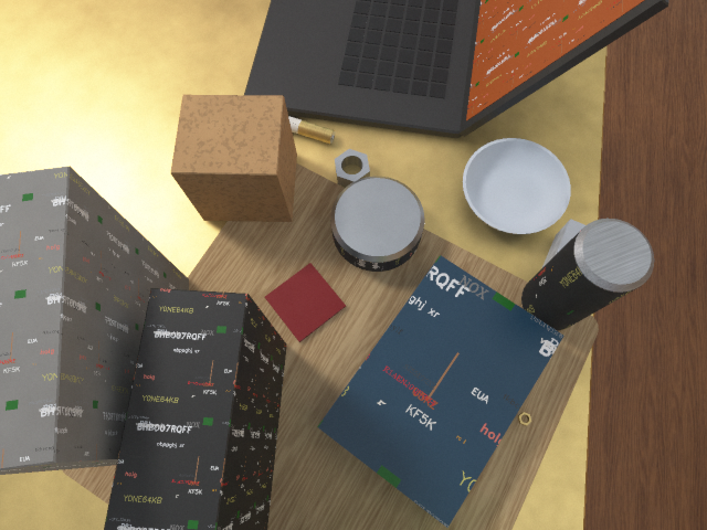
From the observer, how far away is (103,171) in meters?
0.53

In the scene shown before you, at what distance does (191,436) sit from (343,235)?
230 millimetres

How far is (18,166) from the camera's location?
53.4 cm

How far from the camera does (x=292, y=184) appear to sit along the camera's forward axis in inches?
19.75

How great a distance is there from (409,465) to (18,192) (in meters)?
0.32

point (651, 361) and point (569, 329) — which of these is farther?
point (651, 361)

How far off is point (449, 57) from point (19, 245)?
17.43 inches

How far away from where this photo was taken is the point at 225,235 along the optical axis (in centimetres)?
50.4

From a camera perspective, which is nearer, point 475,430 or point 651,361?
point 475,430

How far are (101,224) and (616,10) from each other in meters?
0.38

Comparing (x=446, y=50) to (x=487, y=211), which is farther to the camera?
(x=446, y=50)

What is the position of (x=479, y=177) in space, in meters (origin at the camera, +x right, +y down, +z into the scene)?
(0.124, -0.086, 0.513)

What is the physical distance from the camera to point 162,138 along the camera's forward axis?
0.54 metres

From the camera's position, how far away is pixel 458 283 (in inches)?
17.87

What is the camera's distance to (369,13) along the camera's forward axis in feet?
1.88

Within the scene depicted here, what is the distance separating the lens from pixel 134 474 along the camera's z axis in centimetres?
27.9

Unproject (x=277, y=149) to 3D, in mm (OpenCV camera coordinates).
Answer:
(-61, -94, 425)
